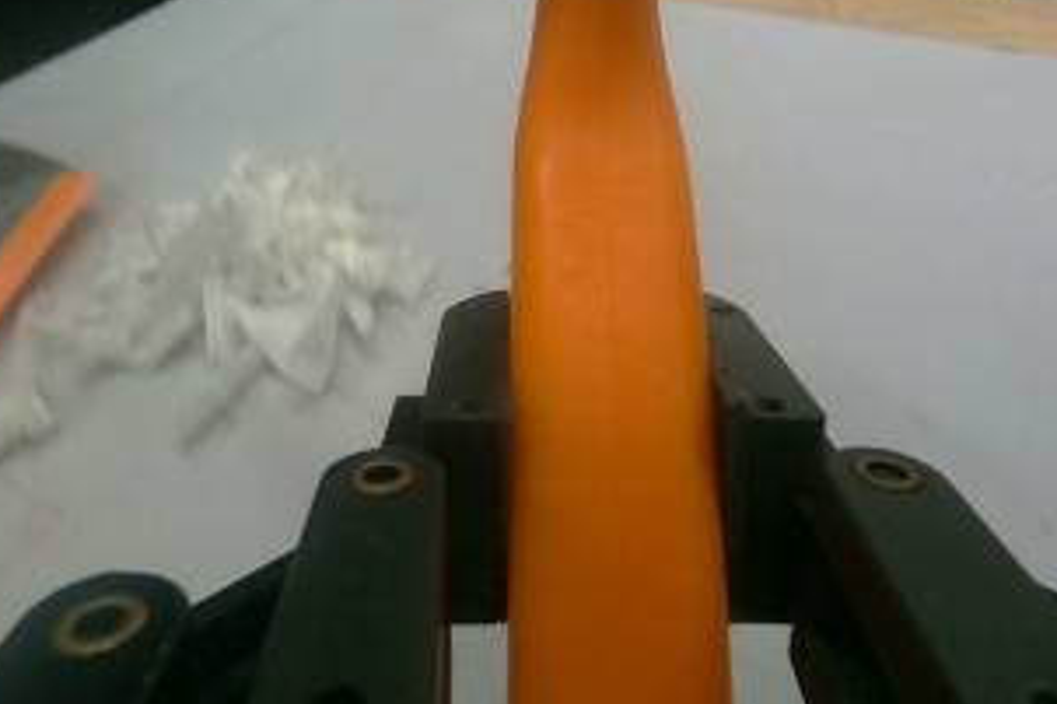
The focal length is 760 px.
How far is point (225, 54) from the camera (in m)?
0.486
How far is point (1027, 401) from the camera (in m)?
0.209
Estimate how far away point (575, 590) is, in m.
0.075
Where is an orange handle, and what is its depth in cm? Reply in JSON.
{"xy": [617, 607], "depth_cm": 7.4}
